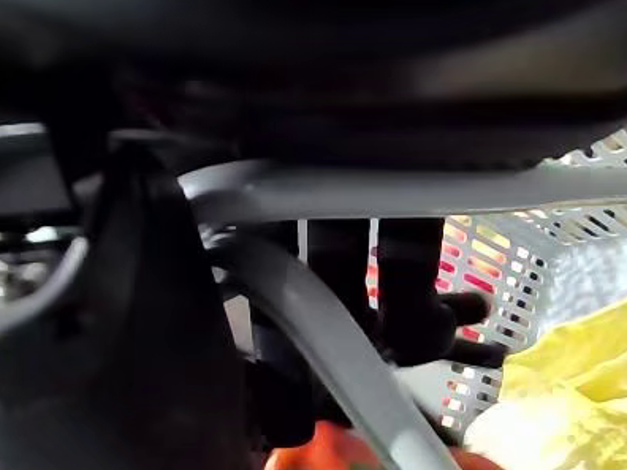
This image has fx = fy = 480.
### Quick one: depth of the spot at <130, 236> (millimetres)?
In camera coordinates, the spot at <130, 236> has a depth of 50 millimetres.

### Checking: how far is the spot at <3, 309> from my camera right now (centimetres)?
The range from the camera to the spot at <3, 309> is 4.5 centimetres.

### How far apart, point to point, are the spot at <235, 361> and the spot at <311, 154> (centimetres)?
A string stretched from the spot at <235, 361> to the spot at <311, 154> would measure 3.3 centimetres.

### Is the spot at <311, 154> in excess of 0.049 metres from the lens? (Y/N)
Y

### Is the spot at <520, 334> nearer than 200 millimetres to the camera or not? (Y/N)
N

